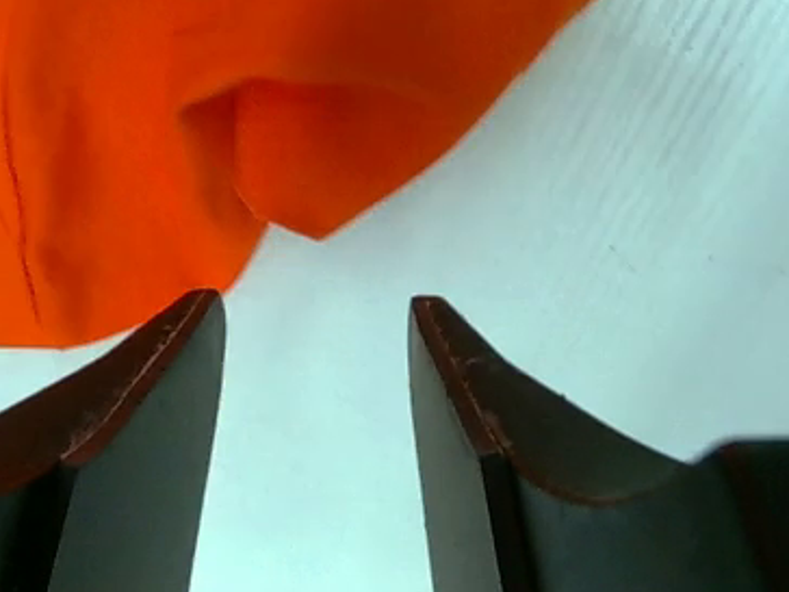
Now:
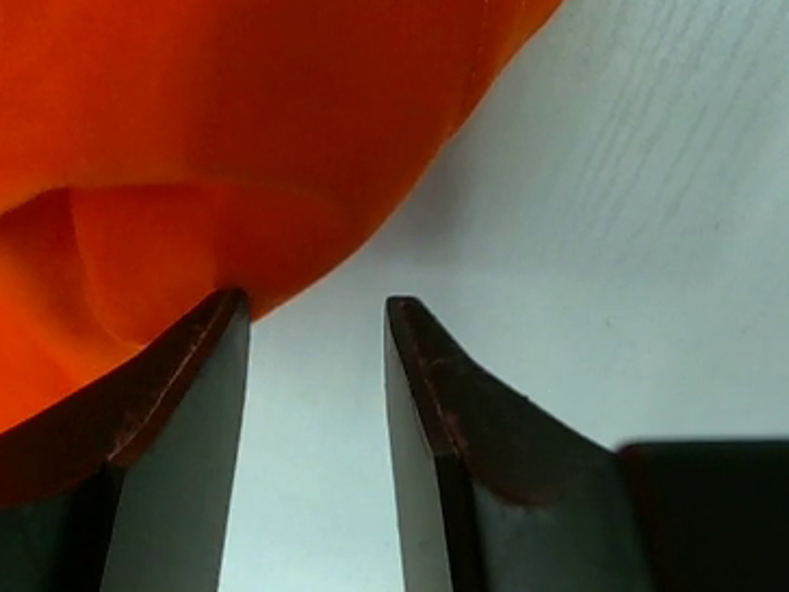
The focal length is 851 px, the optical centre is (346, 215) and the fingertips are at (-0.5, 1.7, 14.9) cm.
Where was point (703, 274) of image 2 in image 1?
[684, 210]
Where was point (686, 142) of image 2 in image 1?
[678, 103]
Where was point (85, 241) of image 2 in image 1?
[245, 133]
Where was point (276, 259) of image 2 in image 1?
[382, 158]
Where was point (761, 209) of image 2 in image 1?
[728, 159]
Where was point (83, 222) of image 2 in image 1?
[245, 118]
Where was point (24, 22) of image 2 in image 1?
out of view
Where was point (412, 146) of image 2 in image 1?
[492, 81]
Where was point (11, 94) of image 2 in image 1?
[210, 23]
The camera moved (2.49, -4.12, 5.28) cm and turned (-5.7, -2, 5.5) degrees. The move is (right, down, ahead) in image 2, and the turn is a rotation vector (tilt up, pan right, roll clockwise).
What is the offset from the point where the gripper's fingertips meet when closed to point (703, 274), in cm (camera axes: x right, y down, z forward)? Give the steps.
In image 1: (684, 210)
Lens distortion: small
With the camera's turn undone = (684, 210) rotated by (5.7, 2, -5.5) degrees = (715, 90)
Shift in y = 90 - 274 = -184 px
Pixels from centre = 90 - 215 = -125 px
Depth = (focal length * move down - pixels from centre * move ahead) / shift = (851 * (-4.12) - (-125) * 5.28) / (-184) = (-3506.12 - (-660)) / (-184) = -2846.12 / (-184) = 15.5 cm
Right of the camera = (x - centre x) * depth / focal length = (703 - 346) * 15.5 / 851 = 6.5 cm
Down from the camera = (y - centre y) * depth / focal length = (274 - 215) * 15.5 / 851 = 1.1 cm
Offset = (right, down, depth) - fingertips = (6.5, 1.1, 15.5) - (-0.5, 1.7, 14.9) = (7.0, -0.6, 0.6) cm
Between the fingers? no
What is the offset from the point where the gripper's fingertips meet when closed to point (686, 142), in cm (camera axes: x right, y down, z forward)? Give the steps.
In image 1: (678, 103)
Lens distortion: small
With the camera's turn undone = (678, 103) rotated by (5.7, 2, -5.5) degrees = (703, -21)
Shift in y = -21 - 142 = -163 px
Pixels from centre = -21 - 215 = -236 px
Depth = (focal length * move down - pixels from centre * move ahead) / shift = (851 * (-4.12) - (-236) * 5.28) / (-163) = (-3506.12 - (-1246.08)) / (-163) = -2260.04 / (-163) = 13.9 cm
Right of the camera = (x - centre x) * depth / focal length = (686 - 346) * 13.9 / 851 = 5.6 cm
Down from the camera = (y - centre y) * depth / focal length = (142 - 215) * 13.9 / 851 = -1.2 cm
Offset = (right, down, depth) - fingertips = (5.6, -1.2, 13.9) - (-0.5, 1.7, 14.9) = (6.1, -2.9, -1.0) cm
Between the fingers? no
